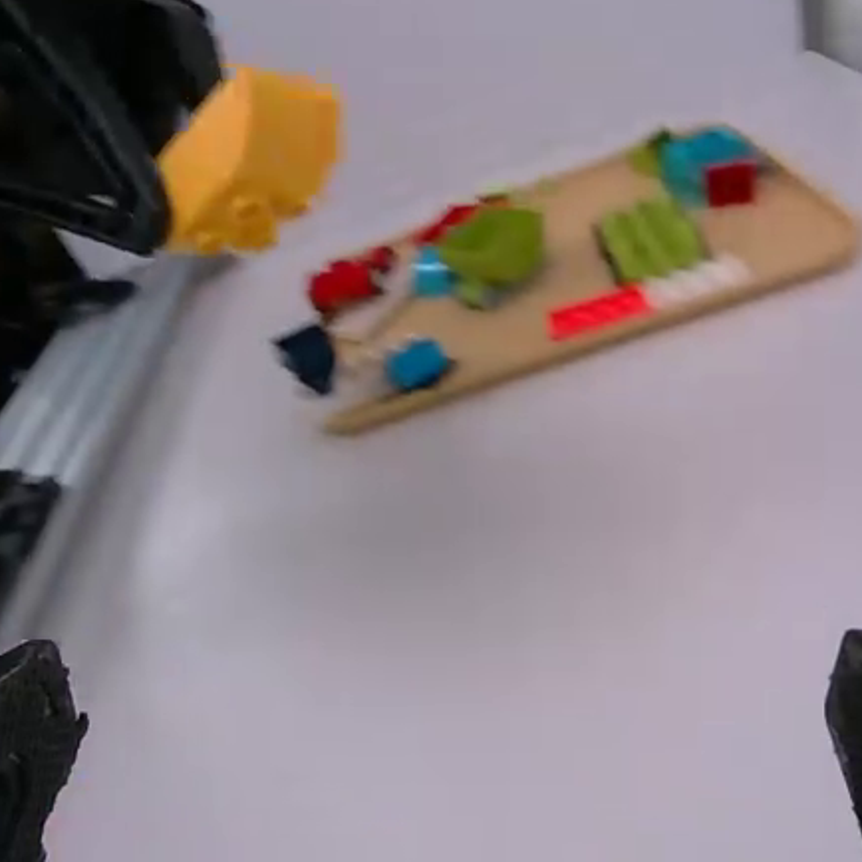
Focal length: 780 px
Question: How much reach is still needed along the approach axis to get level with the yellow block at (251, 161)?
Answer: The yellow block at (251, 161) is 11.3 centimetres ahead.

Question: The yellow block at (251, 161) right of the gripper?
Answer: no

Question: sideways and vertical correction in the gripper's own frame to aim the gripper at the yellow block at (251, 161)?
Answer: Go 4.6 centimetres to the left and 4.3 centimetres up.

